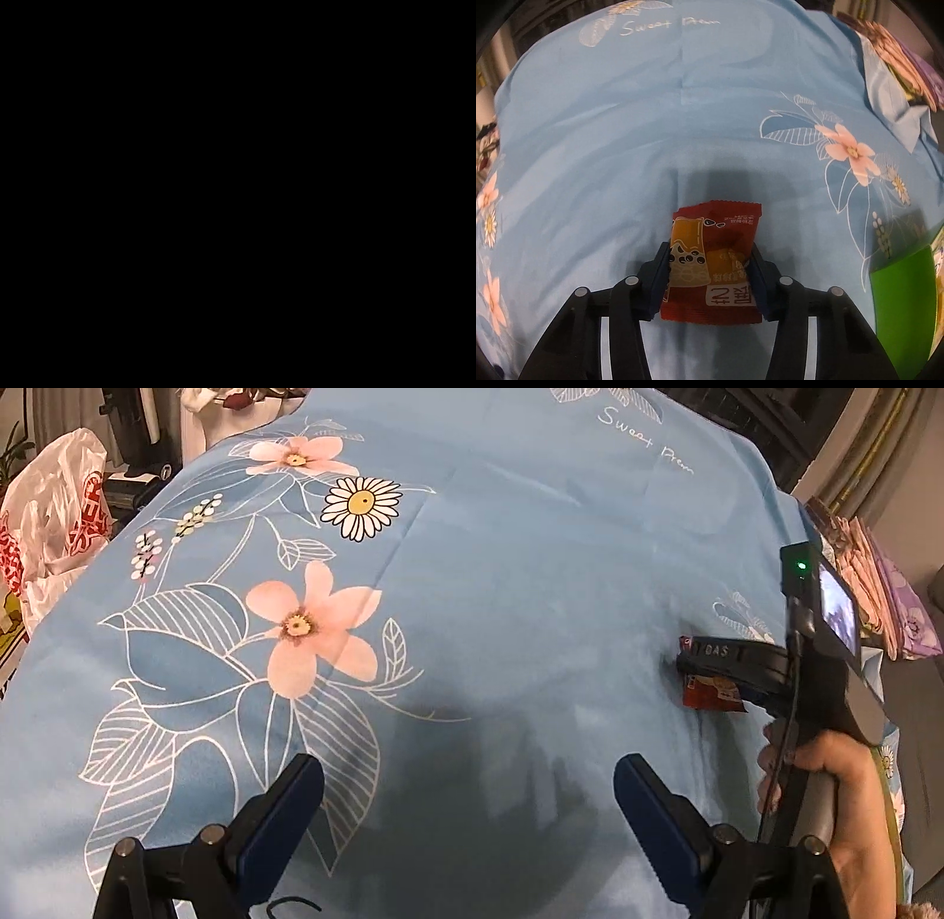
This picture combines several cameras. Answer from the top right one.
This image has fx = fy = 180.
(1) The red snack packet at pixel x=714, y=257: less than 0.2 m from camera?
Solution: Yes
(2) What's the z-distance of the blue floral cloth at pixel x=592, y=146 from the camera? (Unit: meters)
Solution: About 0.166 m
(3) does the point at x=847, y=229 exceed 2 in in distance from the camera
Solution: Yes
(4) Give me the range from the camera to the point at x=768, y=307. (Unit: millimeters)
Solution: About 68 mm
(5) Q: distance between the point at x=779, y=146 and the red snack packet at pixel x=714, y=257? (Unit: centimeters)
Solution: About 12.9 cm
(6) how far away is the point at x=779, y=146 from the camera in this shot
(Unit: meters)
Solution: About 0.167 m
